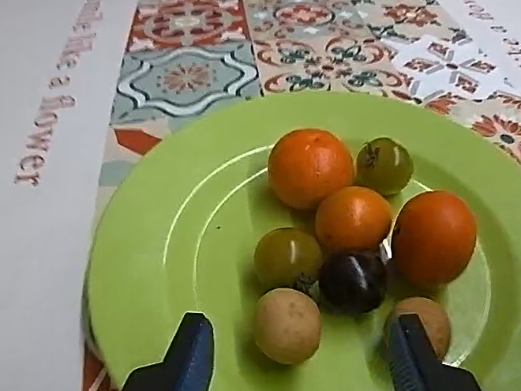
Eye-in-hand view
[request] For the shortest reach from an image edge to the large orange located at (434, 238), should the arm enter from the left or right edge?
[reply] Right.
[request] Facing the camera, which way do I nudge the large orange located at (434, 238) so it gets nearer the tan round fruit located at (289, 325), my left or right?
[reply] Right.
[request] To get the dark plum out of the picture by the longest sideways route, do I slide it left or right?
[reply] Left.
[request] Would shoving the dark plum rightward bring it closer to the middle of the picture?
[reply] No.
